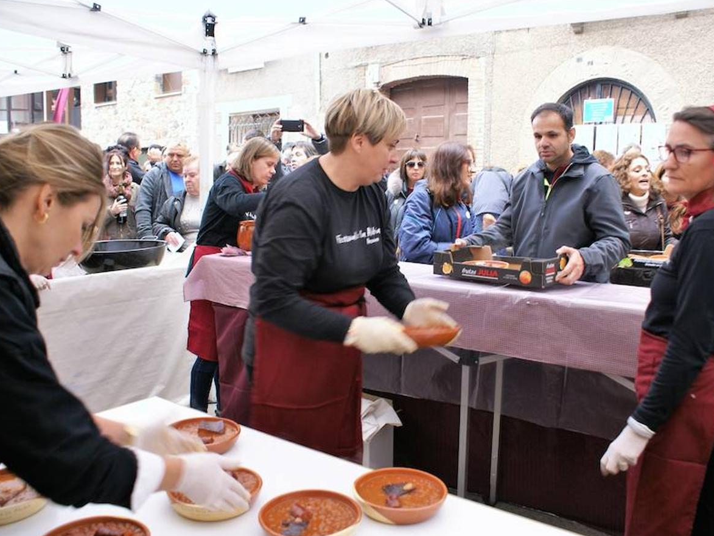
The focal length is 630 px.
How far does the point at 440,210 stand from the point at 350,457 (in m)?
1.99

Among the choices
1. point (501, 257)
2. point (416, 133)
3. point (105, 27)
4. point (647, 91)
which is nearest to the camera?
point (501, 257)

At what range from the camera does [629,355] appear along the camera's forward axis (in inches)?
83.3

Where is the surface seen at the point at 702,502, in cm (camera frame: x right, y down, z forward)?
(95, 64, 171)

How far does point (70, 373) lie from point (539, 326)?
2542mm

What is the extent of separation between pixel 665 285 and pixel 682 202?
2664 mm

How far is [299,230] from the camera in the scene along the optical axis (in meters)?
1.67

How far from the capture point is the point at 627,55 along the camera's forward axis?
6864 mm

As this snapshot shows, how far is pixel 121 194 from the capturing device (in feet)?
16.0

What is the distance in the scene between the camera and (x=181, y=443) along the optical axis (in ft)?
4.37

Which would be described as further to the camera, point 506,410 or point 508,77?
point 508,77

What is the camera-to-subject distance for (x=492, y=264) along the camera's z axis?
2.58 m

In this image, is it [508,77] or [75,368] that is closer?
[75,368]

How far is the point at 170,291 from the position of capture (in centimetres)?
394

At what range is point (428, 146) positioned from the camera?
894 centimetres

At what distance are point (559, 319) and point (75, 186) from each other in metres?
1.72

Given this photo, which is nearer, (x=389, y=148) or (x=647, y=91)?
(x=389, y=148)

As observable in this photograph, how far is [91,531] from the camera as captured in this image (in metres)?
1.23

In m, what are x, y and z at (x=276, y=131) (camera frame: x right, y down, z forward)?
(-0.62, -1.05, 4.92)

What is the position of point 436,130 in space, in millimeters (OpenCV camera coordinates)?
(1115, -1941, 8872)

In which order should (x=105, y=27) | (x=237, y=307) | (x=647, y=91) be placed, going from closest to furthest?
(x=237, y=307), (x=105, y=27), (x=647, y=91)

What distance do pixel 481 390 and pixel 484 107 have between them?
6036 mm

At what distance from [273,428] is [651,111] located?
6392 millimetres
